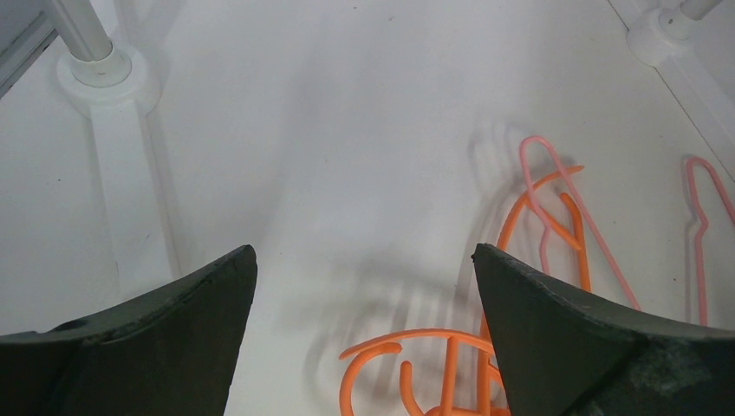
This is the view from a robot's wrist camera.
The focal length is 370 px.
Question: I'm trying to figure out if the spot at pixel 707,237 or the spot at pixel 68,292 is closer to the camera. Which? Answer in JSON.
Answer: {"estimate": "spot at pixel 68,292"}

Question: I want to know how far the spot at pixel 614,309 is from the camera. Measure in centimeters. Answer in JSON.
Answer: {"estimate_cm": 8.3}

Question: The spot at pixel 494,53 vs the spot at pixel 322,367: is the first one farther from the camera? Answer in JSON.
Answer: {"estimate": true}

